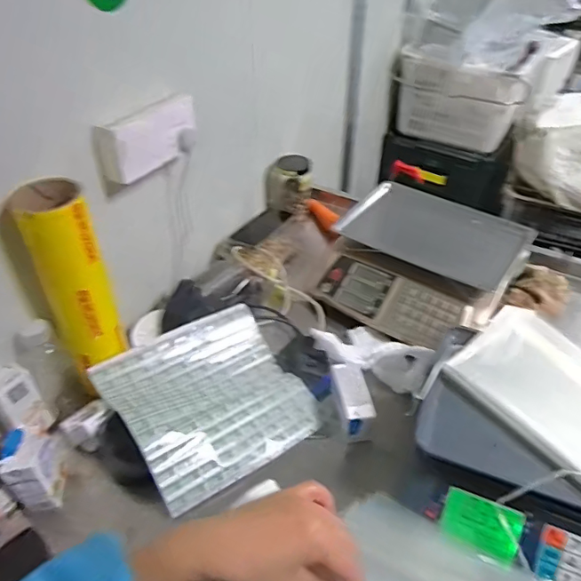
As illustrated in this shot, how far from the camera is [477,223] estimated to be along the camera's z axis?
101.0 centimetres

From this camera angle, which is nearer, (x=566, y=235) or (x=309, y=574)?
(x=309, y=574)

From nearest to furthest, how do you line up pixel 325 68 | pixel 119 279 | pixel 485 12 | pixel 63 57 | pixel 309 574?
pixel 309 574 → pixel 63 57 → pixel 119 279 → pixel 325 68 → pixel 485 12

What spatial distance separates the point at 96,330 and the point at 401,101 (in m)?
1.410

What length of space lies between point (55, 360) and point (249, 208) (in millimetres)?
612

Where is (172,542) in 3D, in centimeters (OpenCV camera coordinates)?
(-7.8, 16.8, 33.5)

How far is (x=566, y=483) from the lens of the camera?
586 mm

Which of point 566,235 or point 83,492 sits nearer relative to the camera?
point 83,492

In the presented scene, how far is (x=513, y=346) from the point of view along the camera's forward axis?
2.403 ft

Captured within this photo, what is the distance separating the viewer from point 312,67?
48.16 inches

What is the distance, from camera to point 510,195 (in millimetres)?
1754

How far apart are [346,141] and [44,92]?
1108 mm

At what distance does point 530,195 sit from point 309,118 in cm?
85.1

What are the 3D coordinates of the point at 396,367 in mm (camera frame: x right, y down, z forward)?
(179, 129, 847)

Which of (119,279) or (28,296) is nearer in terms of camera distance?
(28,296)

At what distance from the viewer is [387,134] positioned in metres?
1.851

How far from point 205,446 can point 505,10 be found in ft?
4.958

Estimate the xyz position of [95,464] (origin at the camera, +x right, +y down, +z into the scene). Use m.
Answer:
(-0.287, 0.256, 0.741)

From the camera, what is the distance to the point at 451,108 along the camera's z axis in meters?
1.686

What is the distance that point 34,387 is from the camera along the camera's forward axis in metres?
0.731

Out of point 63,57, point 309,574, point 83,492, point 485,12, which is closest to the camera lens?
point 309,574

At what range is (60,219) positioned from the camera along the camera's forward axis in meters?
0.611

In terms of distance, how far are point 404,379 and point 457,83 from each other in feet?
3.905
